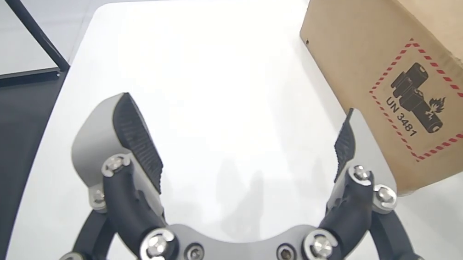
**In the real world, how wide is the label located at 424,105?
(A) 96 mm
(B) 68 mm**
A

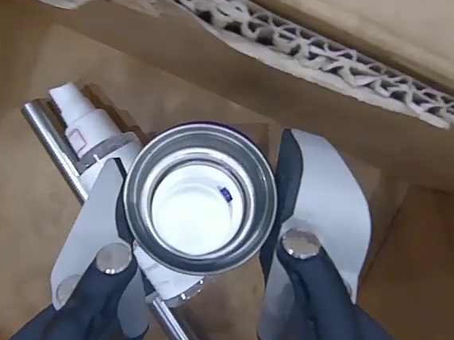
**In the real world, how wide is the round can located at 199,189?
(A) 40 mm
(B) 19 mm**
A

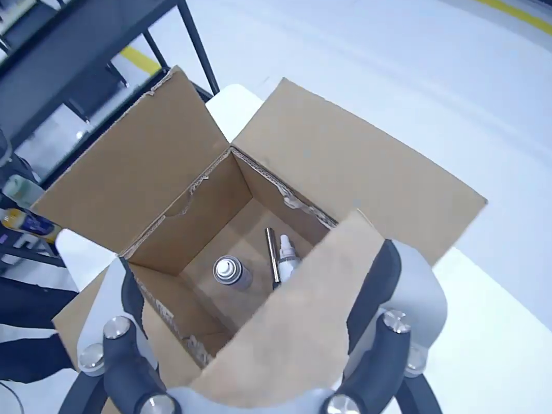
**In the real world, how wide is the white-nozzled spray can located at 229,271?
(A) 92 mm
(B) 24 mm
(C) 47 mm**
C

